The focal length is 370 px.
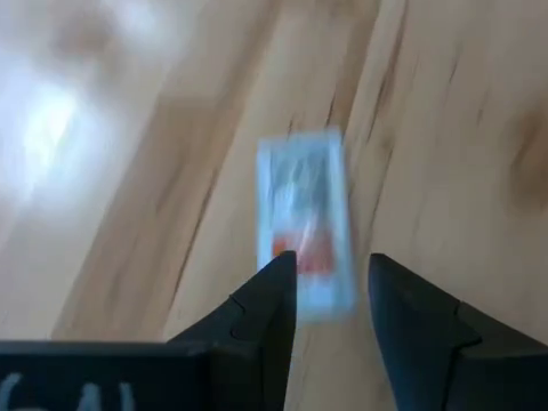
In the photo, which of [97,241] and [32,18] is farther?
[32,18]

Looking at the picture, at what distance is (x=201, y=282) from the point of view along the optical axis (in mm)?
131

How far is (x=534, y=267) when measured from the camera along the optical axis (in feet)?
0.331

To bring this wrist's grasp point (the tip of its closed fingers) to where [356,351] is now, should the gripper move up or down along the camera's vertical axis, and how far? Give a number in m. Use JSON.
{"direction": "down", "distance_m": 0.023}

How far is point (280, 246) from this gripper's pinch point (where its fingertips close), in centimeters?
2.7

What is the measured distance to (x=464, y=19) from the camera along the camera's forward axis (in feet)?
0.451

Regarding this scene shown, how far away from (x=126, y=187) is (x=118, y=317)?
5.2 cm

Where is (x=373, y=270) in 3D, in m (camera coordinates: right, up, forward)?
(0.027, -0.017, 0.098)

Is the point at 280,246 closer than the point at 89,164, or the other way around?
the point at 280,246

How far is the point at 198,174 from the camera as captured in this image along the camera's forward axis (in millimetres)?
148

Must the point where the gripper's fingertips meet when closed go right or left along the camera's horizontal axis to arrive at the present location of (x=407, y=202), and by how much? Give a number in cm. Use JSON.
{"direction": "right", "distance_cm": 2.5}

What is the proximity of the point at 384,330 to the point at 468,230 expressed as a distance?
4.6 cm

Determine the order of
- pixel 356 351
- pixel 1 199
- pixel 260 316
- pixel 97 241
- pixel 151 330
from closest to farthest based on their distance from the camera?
pixel 260 316
pixel 356 351
pixel 151 330
pixel 97 241
pixel 1 199

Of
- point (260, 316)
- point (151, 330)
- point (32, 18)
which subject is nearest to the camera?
point (260, 316)

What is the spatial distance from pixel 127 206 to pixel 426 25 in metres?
0.139

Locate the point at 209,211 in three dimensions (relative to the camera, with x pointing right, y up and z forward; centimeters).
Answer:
(-2.4, -0.2, 14.1)

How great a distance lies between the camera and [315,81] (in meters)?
0.148

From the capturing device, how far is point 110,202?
156 millimetres

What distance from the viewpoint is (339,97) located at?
0.142m

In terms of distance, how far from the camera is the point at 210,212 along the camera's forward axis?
0.141 m

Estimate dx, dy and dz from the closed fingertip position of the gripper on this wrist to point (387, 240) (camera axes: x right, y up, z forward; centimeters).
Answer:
(1.7, 0.9, 0.9)

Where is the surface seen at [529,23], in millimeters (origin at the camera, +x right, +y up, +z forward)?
(95, 68, 129)

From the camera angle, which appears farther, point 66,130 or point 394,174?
point 66,130

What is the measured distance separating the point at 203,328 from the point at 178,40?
0.156 meters

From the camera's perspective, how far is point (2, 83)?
206 millimetres

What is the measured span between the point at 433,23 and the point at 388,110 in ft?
0.141

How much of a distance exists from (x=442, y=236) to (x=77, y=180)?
0.489ft
